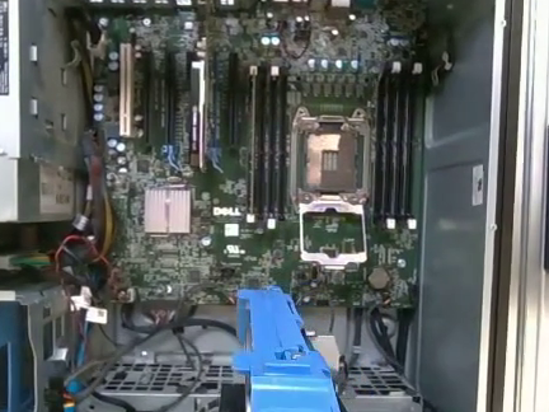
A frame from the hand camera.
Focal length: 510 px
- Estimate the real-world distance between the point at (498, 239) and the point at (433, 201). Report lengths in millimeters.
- roughly 128 millimetres
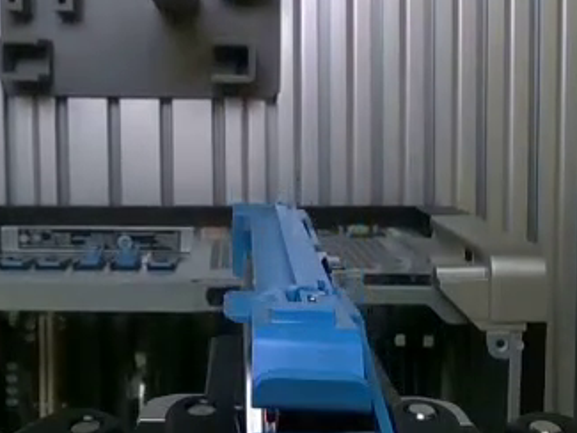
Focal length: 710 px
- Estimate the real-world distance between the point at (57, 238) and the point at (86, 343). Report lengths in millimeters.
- roughly 82 millimetres
